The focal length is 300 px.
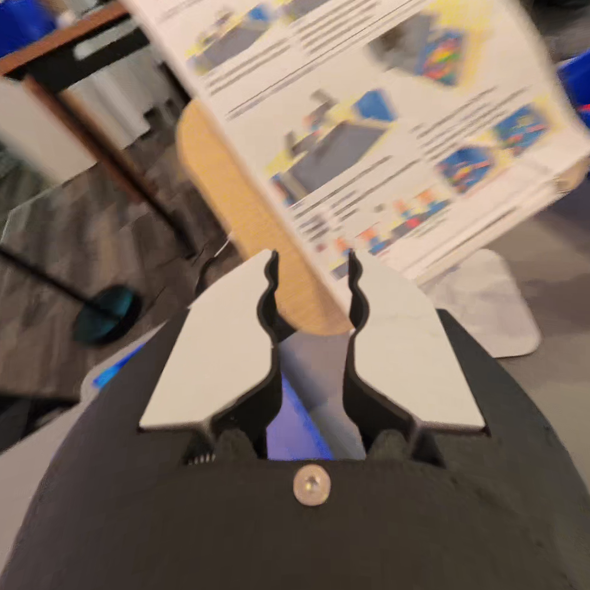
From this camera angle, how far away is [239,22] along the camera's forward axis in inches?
9.36

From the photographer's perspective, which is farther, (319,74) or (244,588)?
(319,74)

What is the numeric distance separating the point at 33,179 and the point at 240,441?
5076mm

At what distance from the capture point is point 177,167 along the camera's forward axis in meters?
2.646

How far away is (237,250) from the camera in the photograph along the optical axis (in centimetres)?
175.0

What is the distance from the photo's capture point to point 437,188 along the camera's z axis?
252 mm

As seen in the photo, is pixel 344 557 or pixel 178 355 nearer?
pixel 344 557

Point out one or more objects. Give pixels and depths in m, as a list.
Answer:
- instruction sheet (343, 83): 0.240 m

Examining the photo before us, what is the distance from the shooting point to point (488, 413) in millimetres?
63

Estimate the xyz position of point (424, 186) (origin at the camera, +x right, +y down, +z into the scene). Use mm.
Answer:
(115, -98, 252)

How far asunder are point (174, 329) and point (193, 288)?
5.564ft

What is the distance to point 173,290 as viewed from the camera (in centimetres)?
174.5

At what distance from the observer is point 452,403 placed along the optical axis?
65mm

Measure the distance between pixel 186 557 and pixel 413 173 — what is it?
28.0 centimetres

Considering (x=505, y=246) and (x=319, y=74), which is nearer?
(x=319, y=74)

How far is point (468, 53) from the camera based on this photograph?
242mm

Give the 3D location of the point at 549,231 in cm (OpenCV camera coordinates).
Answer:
(37.2, -9.6, 40.7)

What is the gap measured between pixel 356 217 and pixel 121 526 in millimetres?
242
